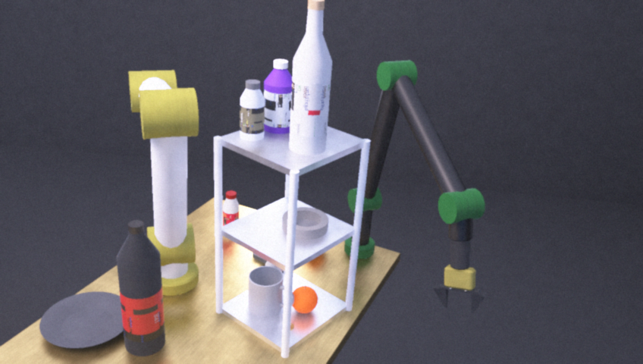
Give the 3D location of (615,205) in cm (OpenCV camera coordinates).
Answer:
(205.3, 16.2, 423.9)

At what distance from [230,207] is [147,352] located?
0.527m

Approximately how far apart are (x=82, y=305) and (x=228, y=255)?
16.10 inches

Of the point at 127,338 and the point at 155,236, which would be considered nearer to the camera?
the point at 127,338

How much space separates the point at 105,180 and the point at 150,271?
3023 millimetres

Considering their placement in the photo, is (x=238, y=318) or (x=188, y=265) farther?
(x=188, y=265)

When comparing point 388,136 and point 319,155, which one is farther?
point 388,136

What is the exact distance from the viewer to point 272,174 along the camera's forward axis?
14.137 feet

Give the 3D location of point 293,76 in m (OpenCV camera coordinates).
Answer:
(-0.054, -0.205, 1.182)

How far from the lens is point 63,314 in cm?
142.3

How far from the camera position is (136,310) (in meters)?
1.274

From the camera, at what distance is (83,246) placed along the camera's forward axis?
3.349 meters

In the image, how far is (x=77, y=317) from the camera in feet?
4.674

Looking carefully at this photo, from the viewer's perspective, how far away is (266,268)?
4.895 ft

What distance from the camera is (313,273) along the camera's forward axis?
165.4 centimetres

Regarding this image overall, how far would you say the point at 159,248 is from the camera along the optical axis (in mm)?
1474

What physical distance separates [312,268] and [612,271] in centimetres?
248.0
